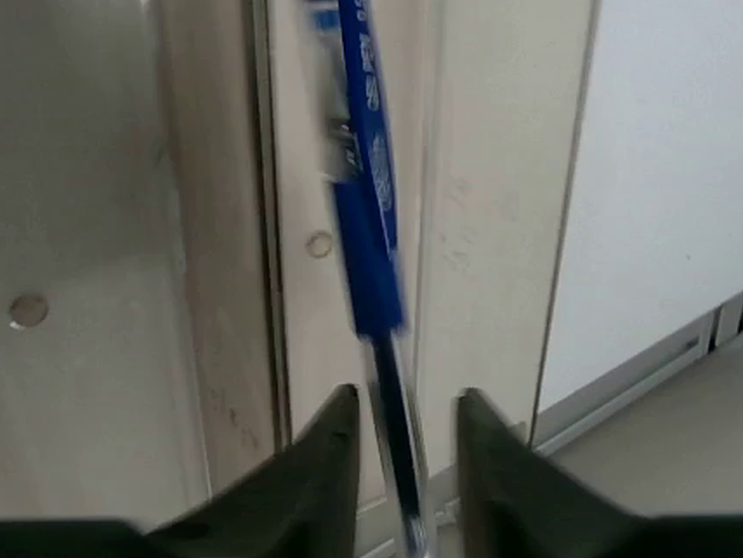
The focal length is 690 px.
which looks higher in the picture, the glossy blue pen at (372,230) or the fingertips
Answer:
the glossy blue pen at (372,230)
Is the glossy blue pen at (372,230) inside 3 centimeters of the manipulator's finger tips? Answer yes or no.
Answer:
no
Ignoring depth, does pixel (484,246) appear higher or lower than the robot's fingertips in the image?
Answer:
higher
